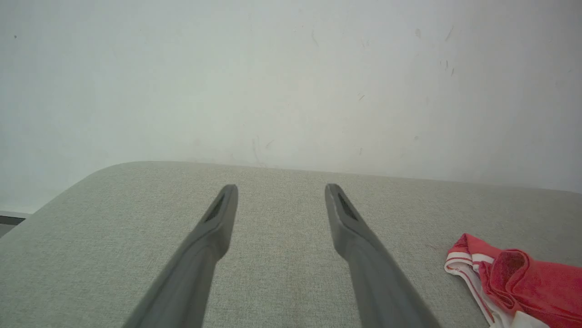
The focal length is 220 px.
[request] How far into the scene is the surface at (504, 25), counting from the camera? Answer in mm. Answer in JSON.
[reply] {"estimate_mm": 404}
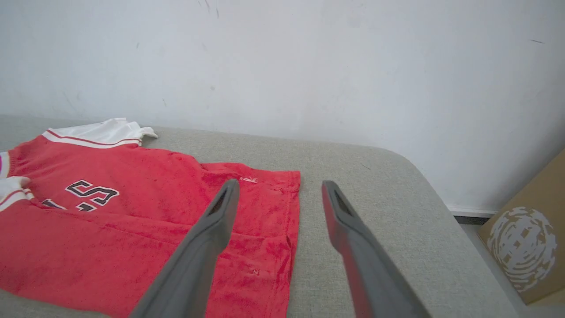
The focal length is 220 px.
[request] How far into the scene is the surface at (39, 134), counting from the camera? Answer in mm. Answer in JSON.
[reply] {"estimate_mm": 380}
